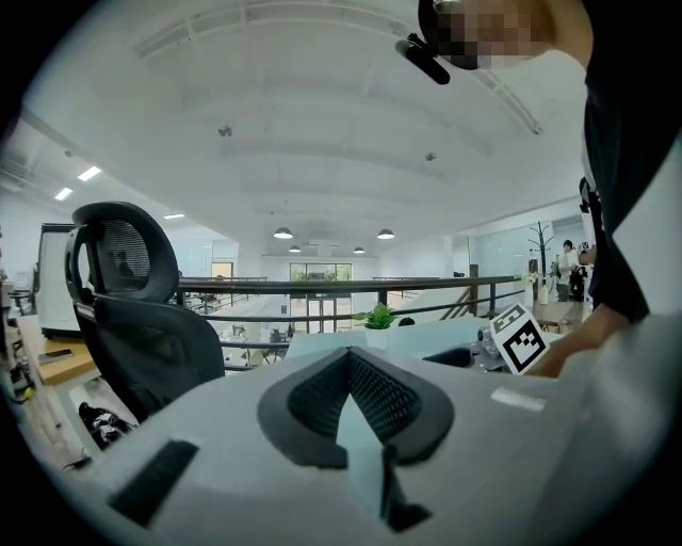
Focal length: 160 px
1. Checking: how far is the surface at <351, 231> from the surface at <372, 147>?
[A] 17.0 feet [B] 12.0 feet
B
2. How long would a straight line from the surface at <338, 140> to the surface at <342, 144> be?
[A] 1.0 feet [B] 0.5 feet
B
3. Please report the distance between the lens and the surface at <455, 140>.
[A] 11.0 feet [B] 7.5 feet
B
